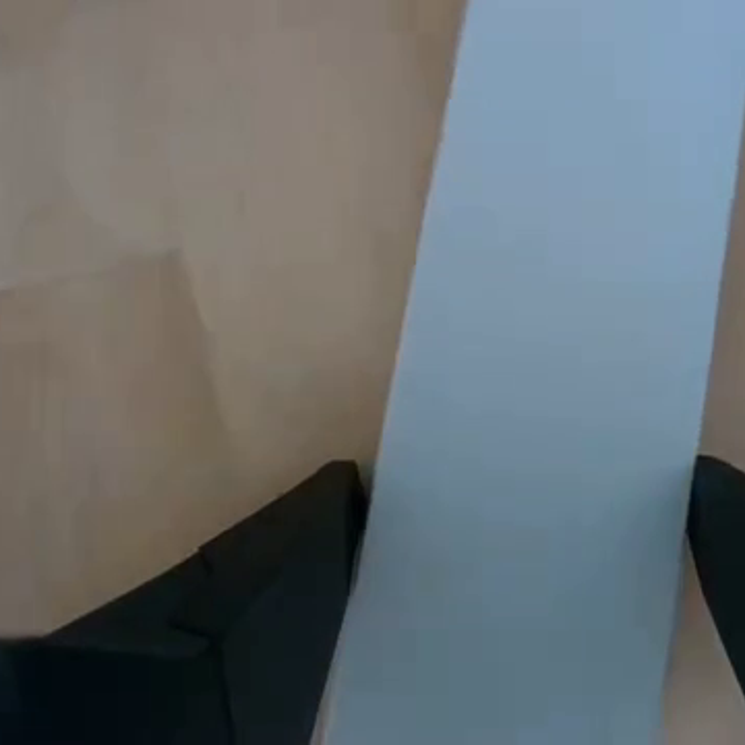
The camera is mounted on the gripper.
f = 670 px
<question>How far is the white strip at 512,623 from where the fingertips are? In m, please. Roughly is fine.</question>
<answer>0.02</answer>
